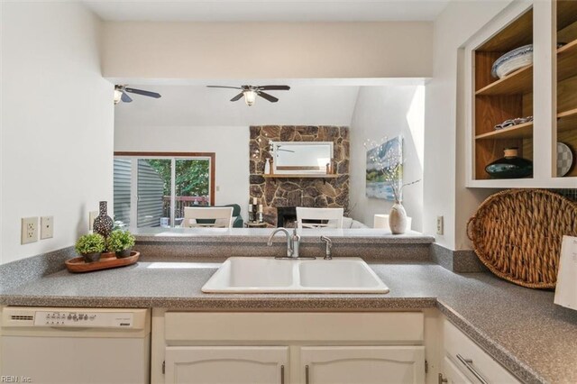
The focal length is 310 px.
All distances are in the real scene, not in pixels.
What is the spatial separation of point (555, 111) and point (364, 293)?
88cm

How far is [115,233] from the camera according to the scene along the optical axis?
1.66 meters

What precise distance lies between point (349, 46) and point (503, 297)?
1455mm

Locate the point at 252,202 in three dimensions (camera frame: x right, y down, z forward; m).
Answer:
(-0.71, 0.21, 6.32)

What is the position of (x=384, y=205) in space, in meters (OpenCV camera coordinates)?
(1.23, 0.18, 4.03)

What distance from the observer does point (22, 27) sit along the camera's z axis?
1.28 m

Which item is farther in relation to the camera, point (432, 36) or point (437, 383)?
point (432, 36)

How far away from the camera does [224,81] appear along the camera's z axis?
185 cm

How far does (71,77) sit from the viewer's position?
61.6 inches

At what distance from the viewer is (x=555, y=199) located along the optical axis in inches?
48.4

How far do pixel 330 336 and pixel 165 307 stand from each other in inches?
24.9

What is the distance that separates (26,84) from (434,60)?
1980 mm

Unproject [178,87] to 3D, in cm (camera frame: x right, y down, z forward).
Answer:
(-200, -190, 575)

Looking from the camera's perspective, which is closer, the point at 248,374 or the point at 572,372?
the point at 572,372

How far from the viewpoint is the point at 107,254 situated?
5.32 ft

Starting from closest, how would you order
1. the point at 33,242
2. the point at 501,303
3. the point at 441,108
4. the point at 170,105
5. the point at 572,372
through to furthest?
the point at 572,372 → the point at 501,303 → the point at 33,242 → the point at 441,108 → the point at 170,105

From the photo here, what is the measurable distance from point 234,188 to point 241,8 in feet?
16.1

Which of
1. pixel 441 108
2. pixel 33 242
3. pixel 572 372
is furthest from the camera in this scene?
pixel 441 108

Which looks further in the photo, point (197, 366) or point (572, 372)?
point (197, 366)

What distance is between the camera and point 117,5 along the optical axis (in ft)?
5.47

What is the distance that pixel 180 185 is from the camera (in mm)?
6598

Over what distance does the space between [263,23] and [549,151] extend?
1.52m

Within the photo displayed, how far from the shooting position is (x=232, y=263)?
172cm
